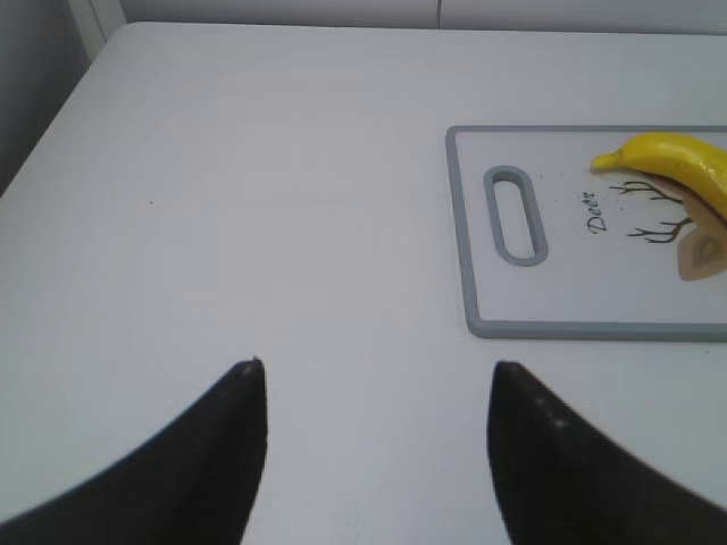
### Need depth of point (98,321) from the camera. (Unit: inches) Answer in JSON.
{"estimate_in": 15.9}

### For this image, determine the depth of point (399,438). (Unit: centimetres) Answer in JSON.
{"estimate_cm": 34.7}

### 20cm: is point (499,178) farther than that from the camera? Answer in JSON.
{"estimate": true}

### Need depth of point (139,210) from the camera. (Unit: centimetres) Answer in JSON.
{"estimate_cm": 47.5}

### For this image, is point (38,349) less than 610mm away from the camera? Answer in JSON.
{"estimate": true}

